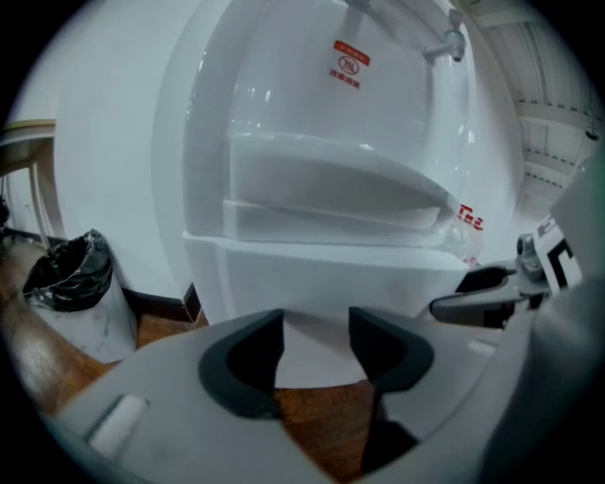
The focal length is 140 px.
**How far apart, point to point, are pixel column 321, row 267 and pixel column 239, row 287?
A: 2 centimeters
B: 4 centimeters
C: 7 centimeters
D: 1 centimeter**
C: 7 centimeters

**camera-to-pixel column 177, row 185 minus camera-to-pixel column 345, row 280?
A: 26 centimeters
B: 9 centimeters
C: 15 centimeters**
C: 15 centimeters

**Need depth of pixel column 239, row 287 from the camera.
A: 10 centimeters
B: 6 centimeters**
A: 10 centimeters

**Depth of pixel column 370, row 319 from the viewer?
A: 13 centimeters
B: 3 centimeters
C: 5 centimeters
D: 8 centimeters**
D: 8 centimeters

**From where this photo was taken, how far away is pixel column 413, row 339?
A: 2 centimeters
B: 3 centimeters
C: 5 centimeters**
C: 5 centimeters

